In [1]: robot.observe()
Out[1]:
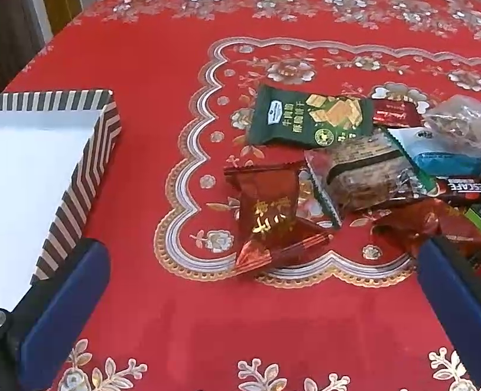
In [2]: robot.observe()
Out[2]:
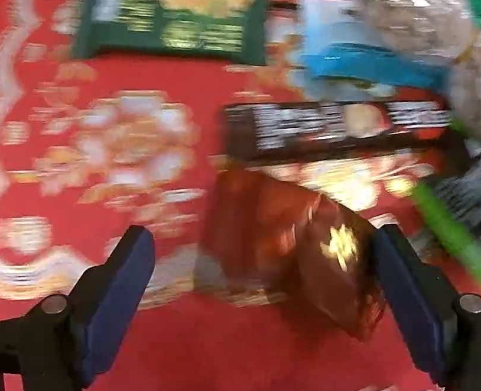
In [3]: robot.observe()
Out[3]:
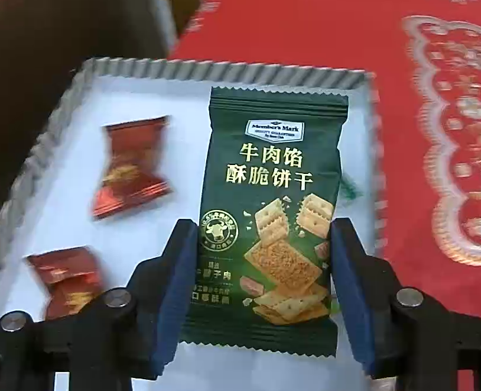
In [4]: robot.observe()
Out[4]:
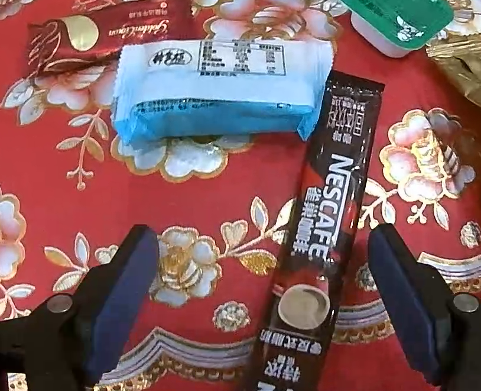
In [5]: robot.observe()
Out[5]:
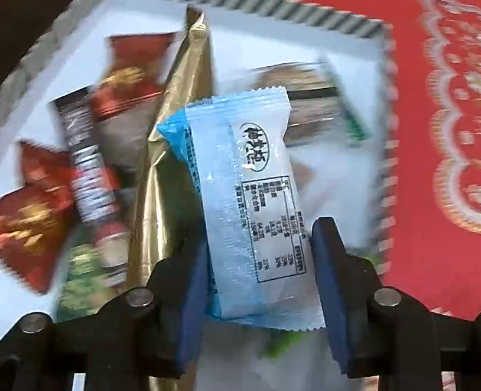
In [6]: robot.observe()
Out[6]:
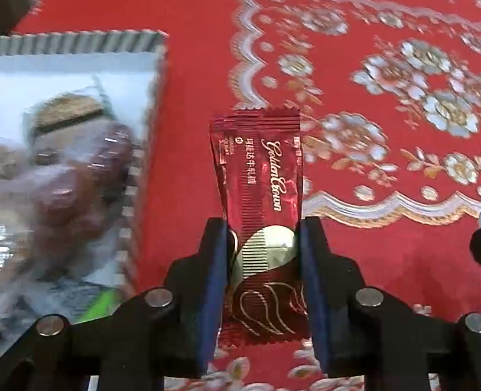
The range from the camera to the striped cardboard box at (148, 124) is one hundred ninety-three millimetres.
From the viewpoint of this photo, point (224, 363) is one hundred sixty-six millimetres away.
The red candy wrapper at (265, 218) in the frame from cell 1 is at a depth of one hundred ninety-six millimetres.
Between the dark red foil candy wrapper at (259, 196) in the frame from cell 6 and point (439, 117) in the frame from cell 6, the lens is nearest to the dark red foil candy wrapper at (259, 196) in the frame from cell 6.
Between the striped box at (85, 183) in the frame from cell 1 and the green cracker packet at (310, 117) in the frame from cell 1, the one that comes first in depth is the striped box.
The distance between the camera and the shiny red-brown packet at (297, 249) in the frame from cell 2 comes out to one hundred eleven millimetres.
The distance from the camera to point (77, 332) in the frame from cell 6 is seventy-eight millimetres.
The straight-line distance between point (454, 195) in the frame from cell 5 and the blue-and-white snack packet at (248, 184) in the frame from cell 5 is one hundred sixty millimetres.
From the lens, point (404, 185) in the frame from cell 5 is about two hundred six millimetres away.
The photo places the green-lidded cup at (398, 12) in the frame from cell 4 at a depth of one hundred thirty-nine millimetres.
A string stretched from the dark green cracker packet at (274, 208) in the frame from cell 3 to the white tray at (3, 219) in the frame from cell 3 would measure one hundred seventy-nine millimetres.
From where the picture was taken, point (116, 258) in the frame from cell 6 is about one hundred fifty-three millimetres away.
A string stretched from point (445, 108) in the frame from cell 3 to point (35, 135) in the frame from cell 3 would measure four hundred seventy-four millimetres.
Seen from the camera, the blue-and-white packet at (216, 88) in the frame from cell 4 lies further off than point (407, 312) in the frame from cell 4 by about forty millimetres.
